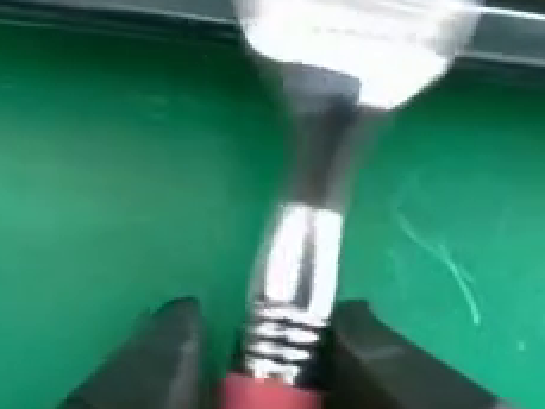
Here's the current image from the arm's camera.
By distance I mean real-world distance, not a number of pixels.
Query: How far is the spot at (113, 89) from the spot at (255, 22)? Tell me briefly.
Result: Roughly 2.4 cm in a straight line.
Query: Calculate the distance from the spot at (72, 386) to the spot at (329, 298). Tell me briefly.
Result: Estimated: 3.6 cm.
Query: Camera-to-spot at (374, 93) range? Tell me briefly.
Result: Its depth is about 10.2 cm.
Query: Give me the range from the camera to the spot at (255, 22). Tell me briefly.
Result: Its depth is about 10.0 cm.
Query: Depth to the spot at (113, 13), please. Tell me briefly.
Result: About 10.0 cm.
Query: Would you say the spot at (329, 298) sits under 5 cm away from the camera?
Result: no
Query: depth of the spot at (113, 89)
Tell me briefly.
Result: 11.1 cm from the camera.
